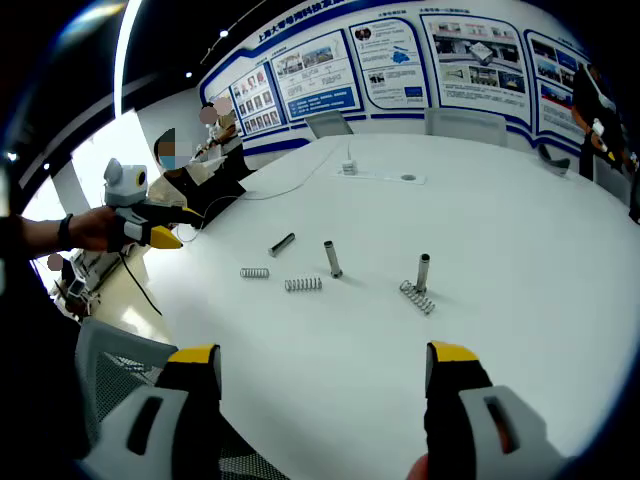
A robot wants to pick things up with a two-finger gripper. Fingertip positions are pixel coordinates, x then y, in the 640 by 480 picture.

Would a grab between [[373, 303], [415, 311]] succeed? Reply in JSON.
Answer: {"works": false, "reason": "misses"}

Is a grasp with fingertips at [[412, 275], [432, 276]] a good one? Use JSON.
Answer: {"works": true}

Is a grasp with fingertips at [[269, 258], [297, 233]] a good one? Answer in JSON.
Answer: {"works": true}

